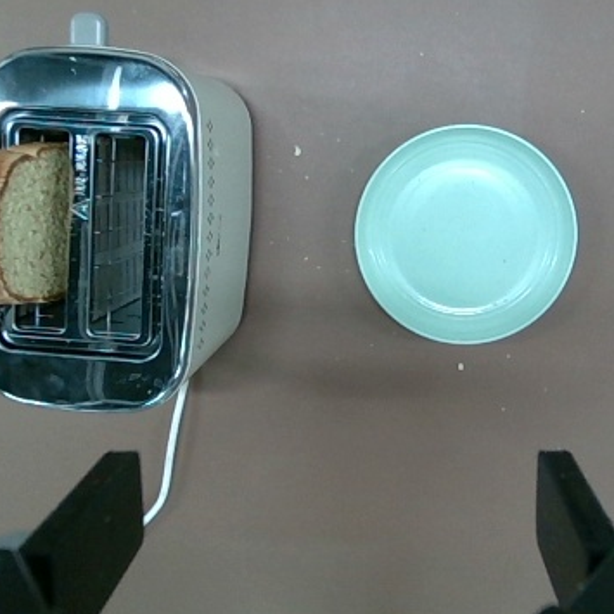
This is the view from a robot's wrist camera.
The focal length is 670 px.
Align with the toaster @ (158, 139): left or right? Left.
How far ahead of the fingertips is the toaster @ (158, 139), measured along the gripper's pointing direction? ~28.5 centimeters.
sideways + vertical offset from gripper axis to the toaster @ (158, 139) 14.0 centimeters left, 8.5 centimeters up.
